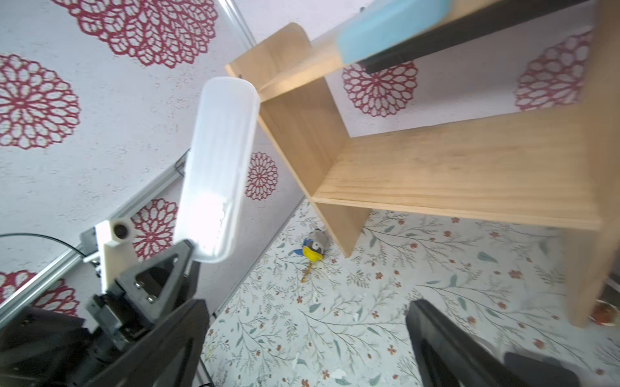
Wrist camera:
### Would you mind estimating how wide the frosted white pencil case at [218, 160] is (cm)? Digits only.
8.5

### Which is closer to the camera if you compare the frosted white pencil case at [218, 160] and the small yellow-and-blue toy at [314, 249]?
frosted white pencil case

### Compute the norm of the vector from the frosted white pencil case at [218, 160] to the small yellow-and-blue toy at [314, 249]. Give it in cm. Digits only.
39.2

